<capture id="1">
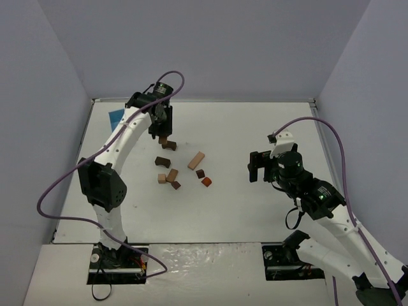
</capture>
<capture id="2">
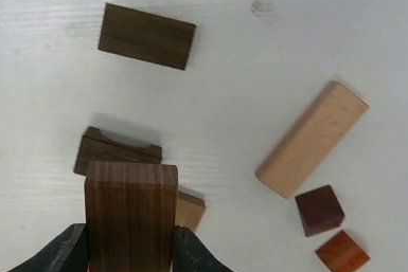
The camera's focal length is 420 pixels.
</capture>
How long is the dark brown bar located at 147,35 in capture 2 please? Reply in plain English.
The true length of the dark brown bar located at 147,35 in capture 2, not its pixel size, is 5.8 cm.
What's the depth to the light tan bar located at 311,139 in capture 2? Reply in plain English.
From the lens, the light tan bar located at 311,139 in capture 2 is about 30.1 cm away.
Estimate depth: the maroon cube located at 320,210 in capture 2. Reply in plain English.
The z-distance from the camera to the maroon cube located at 320,210 in capture 2 is 32.5 cm.
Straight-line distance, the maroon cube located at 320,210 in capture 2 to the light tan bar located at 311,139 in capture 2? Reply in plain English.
The actual distance between the maroon cube located at 320,210 in capture 2 and the light tan bar located at 311,139 in capture 2 is close to 6.0 cm.
